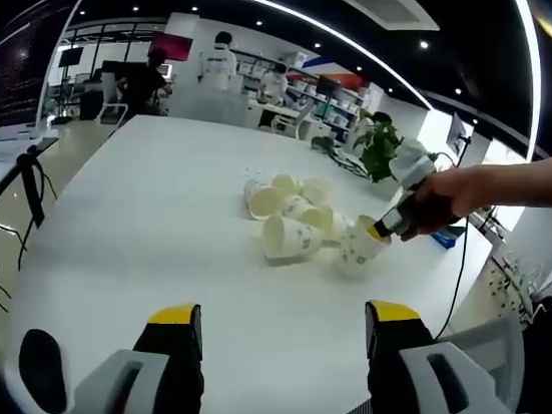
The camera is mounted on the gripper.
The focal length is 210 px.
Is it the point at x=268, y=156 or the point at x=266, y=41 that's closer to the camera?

the point at x=268, y=156

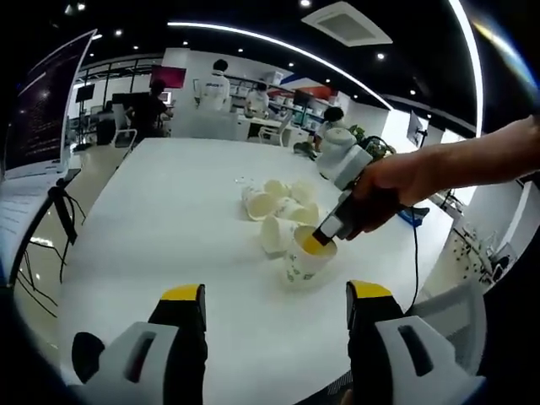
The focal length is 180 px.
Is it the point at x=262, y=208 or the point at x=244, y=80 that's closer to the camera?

the point at x=262, y=208

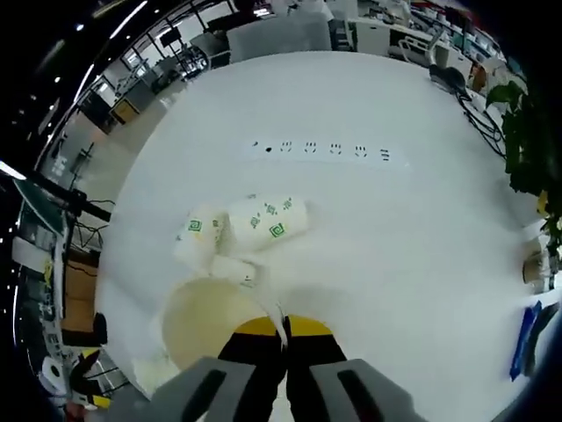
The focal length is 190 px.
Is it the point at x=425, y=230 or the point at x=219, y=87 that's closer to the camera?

the point at x=425, y=230

